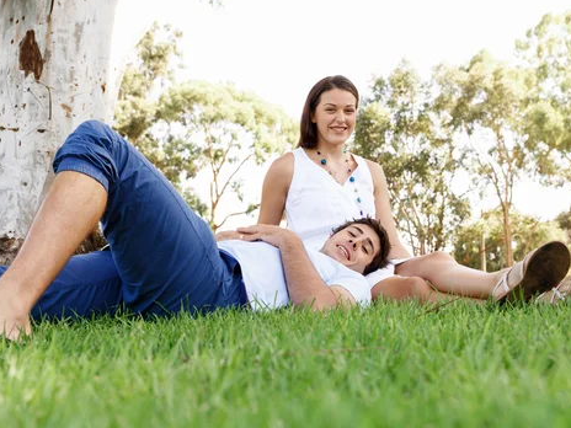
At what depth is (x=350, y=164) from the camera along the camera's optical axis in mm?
5566

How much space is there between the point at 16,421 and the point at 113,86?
4632 mm

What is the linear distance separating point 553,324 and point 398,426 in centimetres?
155

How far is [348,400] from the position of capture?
49.1 inches

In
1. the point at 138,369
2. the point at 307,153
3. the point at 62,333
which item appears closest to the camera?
the point at 138,369

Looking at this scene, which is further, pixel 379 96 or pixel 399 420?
pixel 379 96

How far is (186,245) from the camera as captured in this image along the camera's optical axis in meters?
2.98

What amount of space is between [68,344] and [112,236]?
0.81m

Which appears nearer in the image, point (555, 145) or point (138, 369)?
point (138, 369)

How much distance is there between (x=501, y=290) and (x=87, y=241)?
2707 mm

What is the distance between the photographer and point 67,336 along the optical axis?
233 cm

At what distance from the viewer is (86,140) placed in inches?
103

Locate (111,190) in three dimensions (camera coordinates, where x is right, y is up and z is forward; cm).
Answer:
(-68, 9, 272)

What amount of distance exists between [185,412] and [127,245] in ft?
5.90

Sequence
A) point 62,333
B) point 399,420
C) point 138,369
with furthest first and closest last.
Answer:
point 62,333 > point 138,369 > point 399,420

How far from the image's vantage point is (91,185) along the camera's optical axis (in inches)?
100

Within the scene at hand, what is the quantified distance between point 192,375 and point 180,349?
1.49 feet

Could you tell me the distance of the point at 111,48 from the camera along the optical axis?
536 centimetres

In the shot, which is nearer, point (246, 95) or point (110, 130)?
point (110, 130)

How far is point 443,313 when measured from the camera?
115 inches

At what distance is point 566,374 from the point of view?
1399mm

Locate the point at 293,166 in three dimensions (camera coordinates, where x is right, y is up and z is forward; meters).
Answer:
(0.06, 0.37, 5.36)

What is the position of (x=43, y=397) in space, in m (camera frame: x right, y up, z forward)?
(-0.47, -0.36, 1.34)
